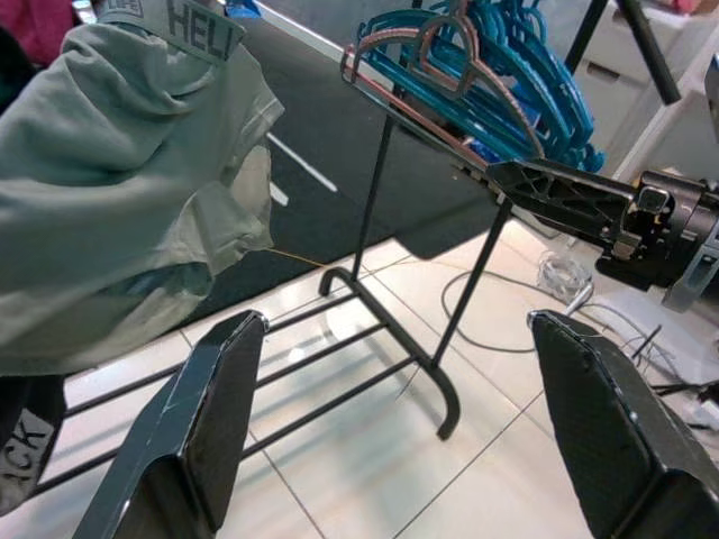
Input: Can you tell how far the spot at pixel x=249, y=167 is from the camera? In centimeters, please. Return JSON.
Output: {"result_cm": 45}
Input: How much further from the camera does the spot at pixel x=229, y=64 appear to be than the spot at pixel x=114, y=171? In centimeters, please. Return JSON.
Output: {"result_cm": 9}
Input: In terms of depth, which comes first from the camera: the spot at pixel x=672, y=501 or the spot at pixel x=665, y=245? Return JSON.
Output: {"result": "spot at pixel x=672, y=501"}
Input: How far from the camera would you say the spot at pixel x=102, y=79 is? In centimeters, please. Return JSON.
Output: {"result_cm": 26}
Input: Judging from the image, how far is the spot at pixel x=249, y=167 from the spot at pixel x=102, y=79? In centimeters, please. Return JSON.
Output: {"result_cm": 20}
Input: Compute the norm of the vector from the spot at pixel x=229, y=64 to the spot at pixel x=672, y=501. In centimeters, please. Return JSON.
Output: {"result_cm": 40}
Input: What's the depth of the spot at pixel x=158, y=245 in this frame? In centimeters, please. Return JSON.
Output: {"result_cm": 33}
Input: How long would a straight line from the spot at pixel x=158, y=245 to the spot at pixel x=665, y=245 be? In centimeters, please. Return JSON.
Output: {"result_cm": 31}
